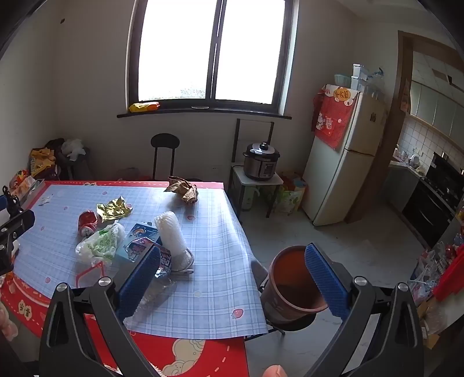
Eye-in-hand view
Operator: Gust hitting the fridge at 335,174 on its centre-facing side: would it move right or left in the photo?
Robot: right
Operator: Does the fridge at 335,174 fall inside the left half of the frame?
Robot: no
